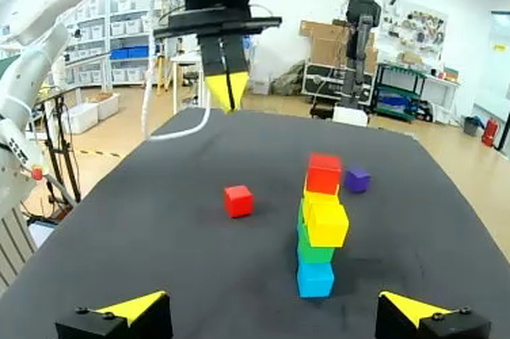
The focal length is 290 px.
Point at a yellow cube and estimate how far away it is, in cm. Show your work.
Pixel: (327, 225)
Edge pixels: (328, 202), (328, 246)
Span in pixels = 246 - 202 = 44 px
Actual span ≈ 4.1 cm
Distance from the camera = focal length * actual span / span in pixels = 290 * 4.1 / 44 = 27.0 cm
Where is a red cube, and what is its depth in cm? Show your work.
Pixel: (324, 168)
Edge pixels: (321, 191), (327, 155)
Span in pixels = sqrt((327 - 321)^2 + (191 - 155)^2) = 36 px
Actual span ≈ 3.7 cm
Distance from the camera = focal length * actual span / span in pixels = 290 * 3.7 / 36 = 29.8 cm
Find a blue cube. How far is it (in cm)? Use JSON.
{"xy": [316, 280], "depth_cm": 27.3}
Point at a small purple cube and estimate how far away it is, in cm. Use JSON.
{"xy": [358, 179], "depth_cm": 46.0}
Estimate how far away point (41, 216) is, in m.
0.851
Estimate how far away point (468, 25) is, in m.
3.445
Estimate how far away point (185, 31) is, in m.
0.246
